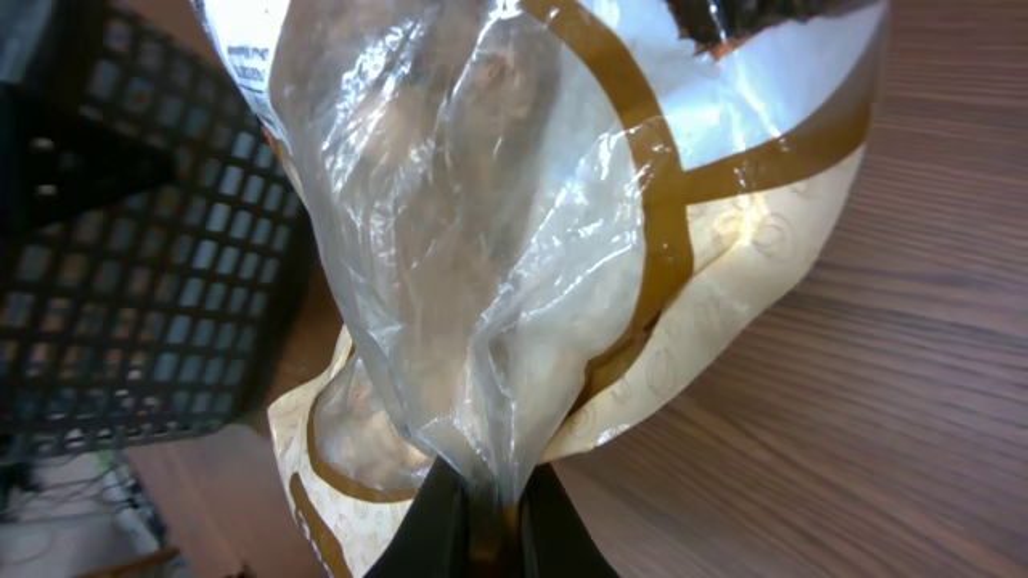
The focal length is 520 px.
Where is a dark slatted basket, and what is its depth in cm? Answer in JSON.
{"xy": [151, 281], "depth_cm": 44.5}
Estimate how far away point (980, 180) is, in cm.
27.2
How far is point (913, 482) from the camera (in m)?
0.261
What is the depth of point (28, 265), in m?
0.373
